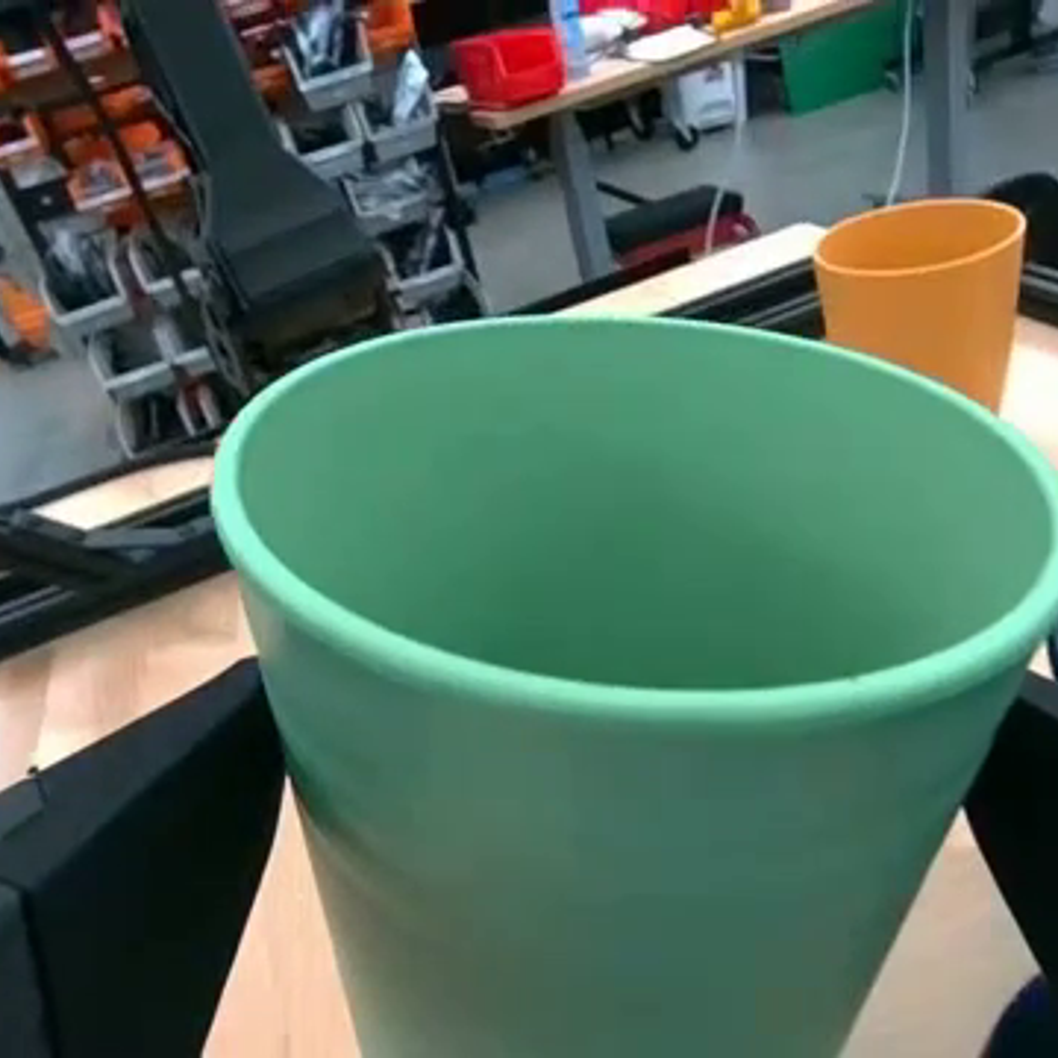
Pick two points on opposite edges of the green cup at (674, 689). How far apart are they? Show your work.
True size: about 6.1 cm
Edges: (268, 689), (1015, 689)
Size in the image = 1015 - 268 = 747 px
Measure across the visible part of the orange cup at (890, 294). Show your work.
True size: about 7.6 cm
Edges: (818, 286), (1016, 308)
Size in the image = sqrt((1016 - 818)^2 + (308 - 286)^2) = 199 px
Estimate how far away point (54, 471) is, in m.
2.847
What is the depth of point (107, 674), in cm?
45.2
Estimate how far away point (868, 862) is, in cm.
7.7
